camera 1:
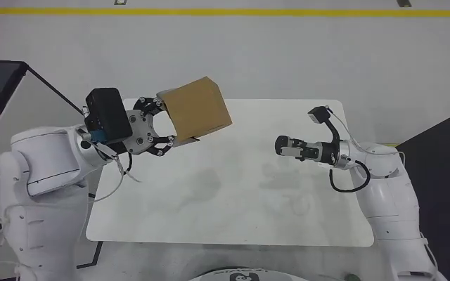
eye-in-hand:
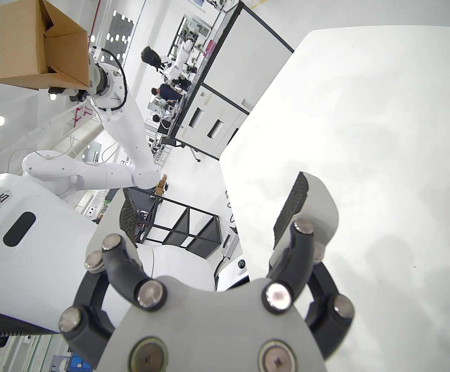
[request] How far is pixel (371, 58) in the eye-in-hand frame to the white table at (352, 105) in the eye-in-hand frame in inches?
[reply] Approximately 4.6 inches.
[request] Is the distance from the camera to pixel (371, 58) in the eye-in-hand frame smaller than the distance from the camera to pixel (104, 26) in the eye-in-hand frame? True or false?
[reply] True.
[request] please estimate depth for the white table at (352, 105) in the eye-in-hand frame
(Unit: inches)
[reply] Approximately 13.3 inches.
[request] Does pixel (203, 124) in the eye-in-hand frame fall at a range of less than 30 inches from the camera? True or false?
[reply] False.
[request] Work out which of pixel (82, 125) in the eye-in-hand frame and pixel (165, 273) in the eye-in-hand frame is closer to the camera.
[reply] Pixel (165, 273) in the eye-in-hand frame.
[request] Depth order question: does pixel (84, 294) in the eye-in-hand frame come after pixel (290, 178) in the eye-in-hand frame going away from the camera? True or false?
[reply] False.
